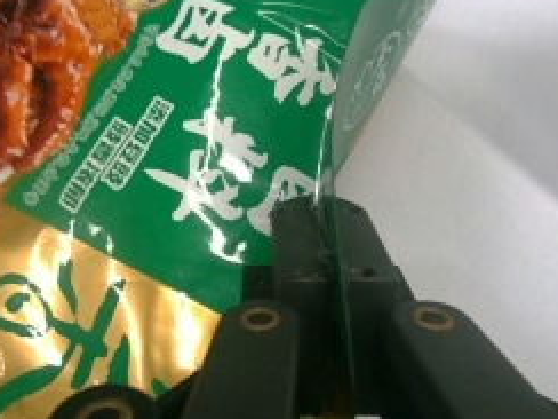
> the spot at pixel (357, 342) or the spot at pixel (149, 209) nearer to camera
Reply in plain English.
I'd say the spot at pixel (357, 342).
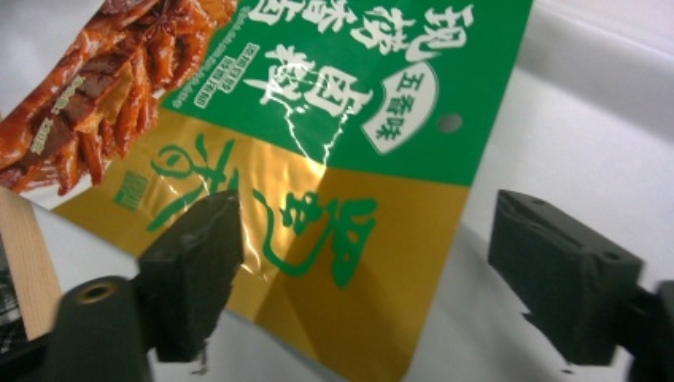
> the spot at pixel (320, 282) or the spot at pixel (646, 27) nearer to camera
Reply in plain English.
I'd say the spot at pixel (320, 282).
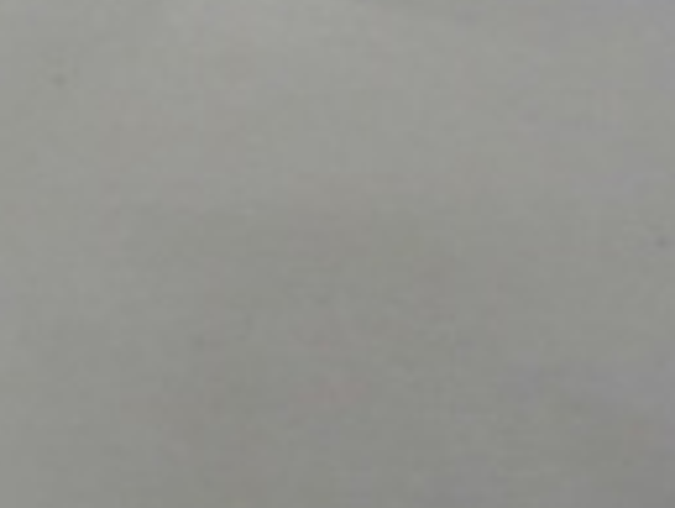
> the spot at pixel (552, 306) or the spot at pixel (504, 28) nearer to camera
Reply in plain English.
I'd say the spot at pixel (552, 306).
